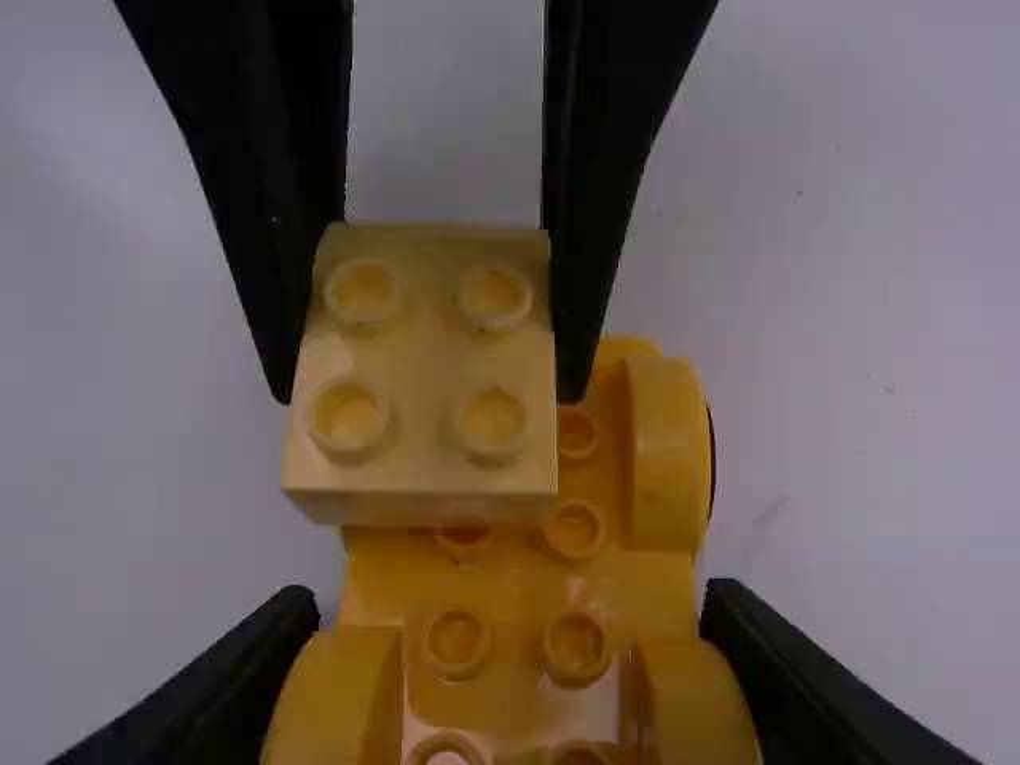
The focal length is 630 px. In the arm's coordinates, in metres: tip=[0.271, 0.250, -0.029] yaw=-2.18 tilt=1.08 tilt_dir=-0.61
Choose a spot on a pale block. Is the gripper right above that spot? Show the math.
Pale block: pixel (424, 373)
Going straight down, the gripper lands at: (516, 619)
Gap right in the picture ≈ -0.011 m
Gap up in the picture ≈ 0.019 m
Picture right, in the arm's axes = (cos(yaw), sin(yaw)) = (cos(-2.18), sin(-2.18)) = (-0.572, -0.820)
Picture up, in the arm's axes = (-sin(yaw), cos(yaw)) = (0.820, -0.572)
Move = gap right * picture right + gap up * picture up = -0.011 * (-0.572, -0.820) + 0.019 * (0.820, -0.572) = (0.022, -0.002) m
Target = tip + move = (0.271, 0.250) + (0.022, -0.002) = (0.293, 0.248) m
Length of the move = sqrt(0.022^2 + (-0.002)^2) = 0.022 m
Lined up (within 0.02 m)? 0.022 >= 0.02, so no
